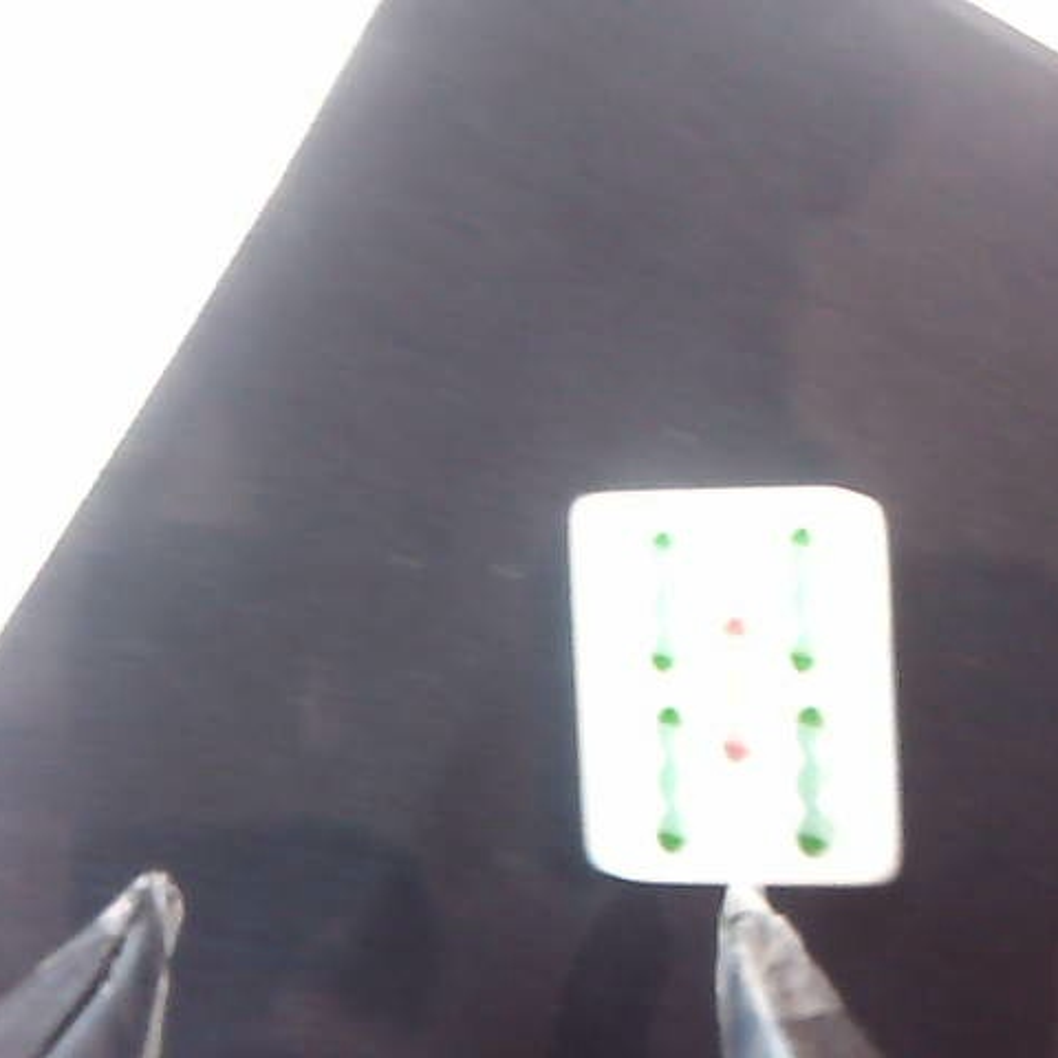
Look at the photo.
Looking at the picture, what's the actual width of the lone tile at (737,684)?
3.7 centimetres
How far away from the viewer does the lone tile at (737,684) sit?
11.6 centimetres
